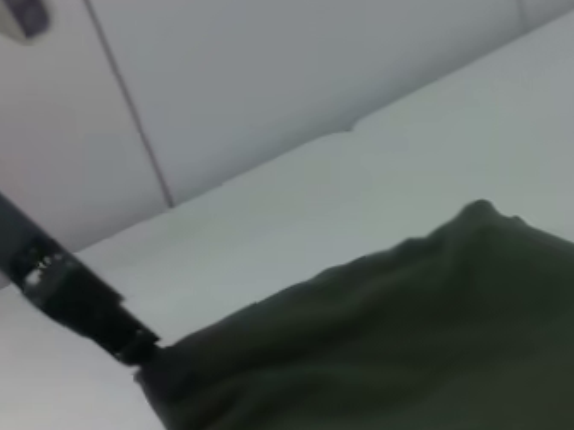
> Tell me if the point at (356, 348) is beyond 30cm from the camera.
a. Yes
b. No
a
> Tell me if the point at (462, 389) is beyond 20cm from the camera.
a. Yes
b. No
a
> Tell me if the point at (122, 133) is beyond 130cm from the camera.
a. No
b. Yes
a
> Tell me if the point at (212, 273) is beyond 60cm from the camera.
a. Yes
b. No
a
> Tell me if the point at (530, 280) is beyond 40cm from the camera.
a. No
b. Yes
b
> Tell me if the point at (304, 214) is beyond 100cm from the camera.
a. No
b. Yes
a
